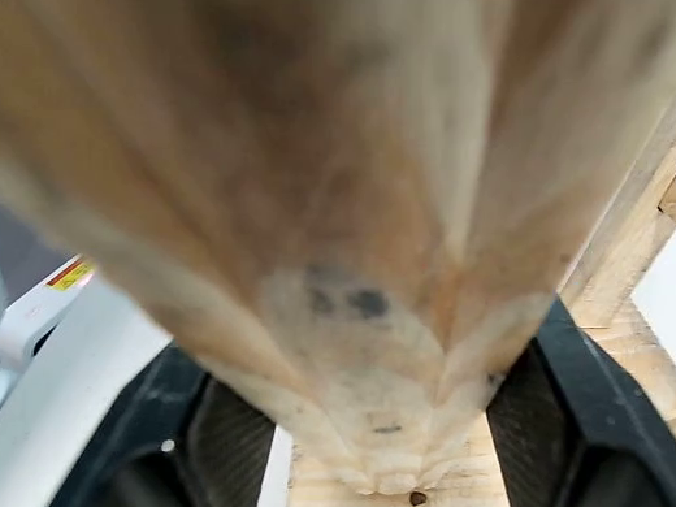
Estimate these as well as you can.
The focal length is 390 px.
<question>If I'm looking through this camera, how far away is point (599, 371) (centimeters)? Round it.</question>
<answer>6cm.</answer>
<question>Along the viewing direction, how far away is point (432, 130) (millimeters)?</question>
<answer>38mm.</answer>
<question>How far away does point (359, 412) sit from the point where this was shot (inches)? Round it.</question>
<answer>3in.</answer>
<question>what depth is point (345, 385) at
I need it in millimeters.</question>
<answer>62mm.</answer>
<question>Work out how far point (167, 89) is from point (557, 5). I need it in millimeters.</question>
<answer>33mm.</answer>
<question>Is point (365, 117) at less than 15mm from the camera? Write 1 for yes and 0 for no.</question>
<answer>0</answer>
